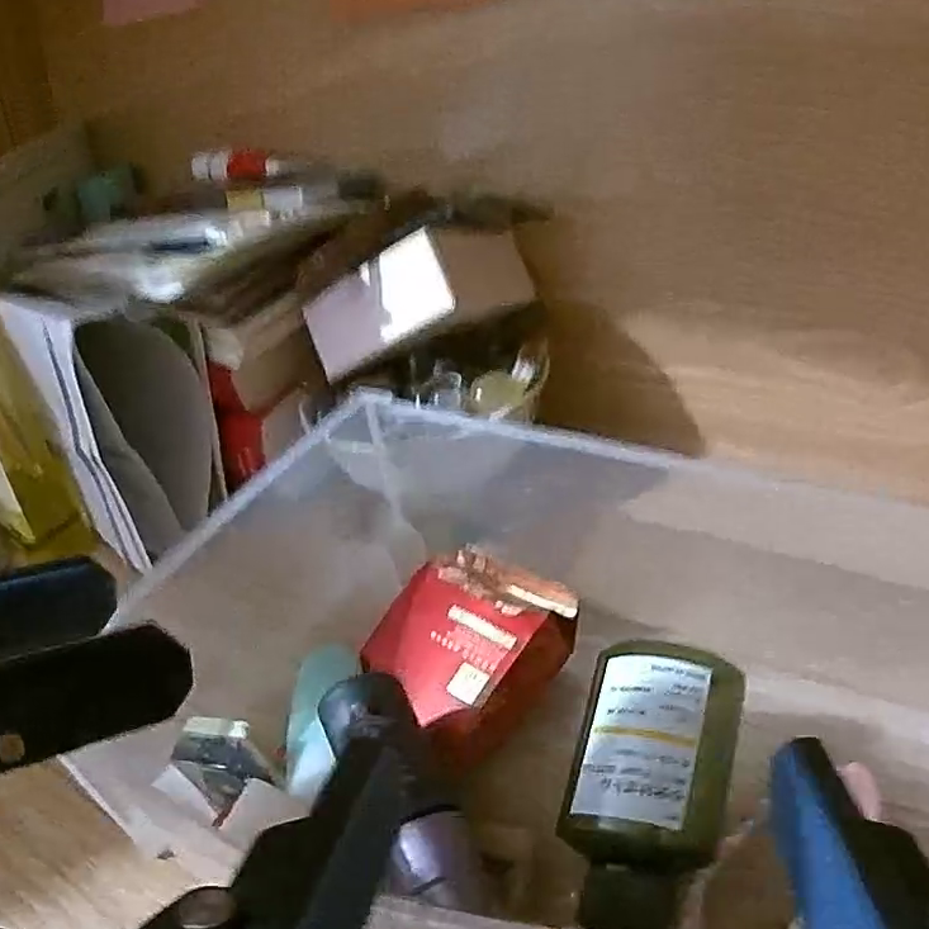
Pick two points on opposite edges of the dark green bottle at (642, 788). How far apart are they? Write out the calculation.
Physical size ≈ 3.8 cm
Opposite edges: (571, 771), (725, 808)
Size in pixels = √((725 − 571)² + (808 − 771)²) = 158 px
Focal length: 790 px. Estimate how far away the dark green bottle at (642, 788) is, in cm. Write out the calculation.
Depth = focal length × physical size / size in pixels = 790 × 3.8 / 158 = 19.0 cm
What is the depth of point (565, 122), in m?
0.283
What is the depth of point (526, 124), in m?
0.291
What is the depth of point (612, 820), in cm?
17.5
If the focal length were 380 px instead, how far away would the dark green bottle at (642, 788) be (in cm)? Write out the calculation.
Depth = focal length × physical size / size in pixels = 380 × 3.8 / 158 = 9.1 cm
